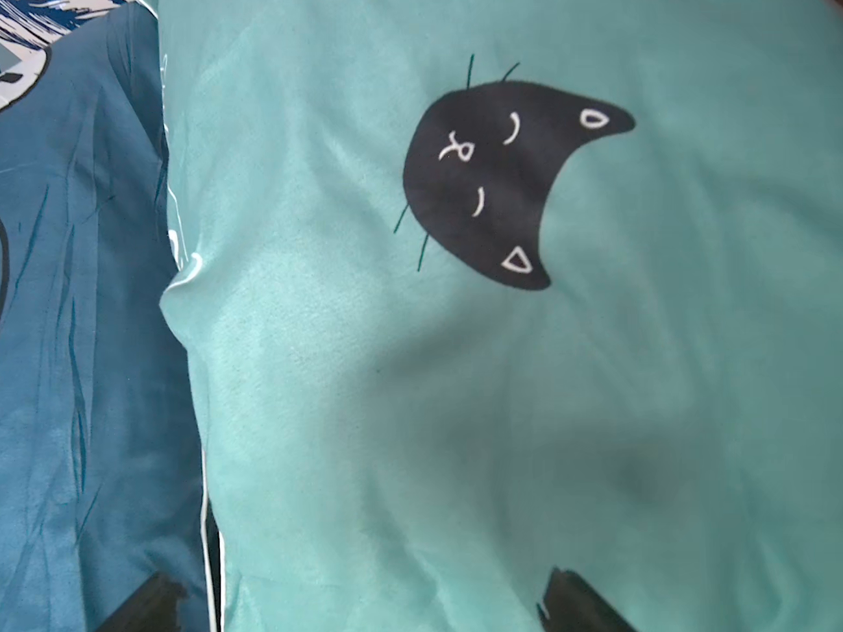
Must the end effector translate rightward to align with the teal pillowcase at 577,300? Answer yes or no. Yes
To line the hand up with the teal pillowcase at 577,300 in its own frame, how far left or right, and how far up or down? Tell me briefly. Move 64 millimeters to the right and 41 millimeters up.
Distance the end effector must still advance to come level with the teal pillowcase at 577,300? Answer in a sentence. To be level with the teal pillowcase at 577,300, the gripper must still advance 62 millimeters.
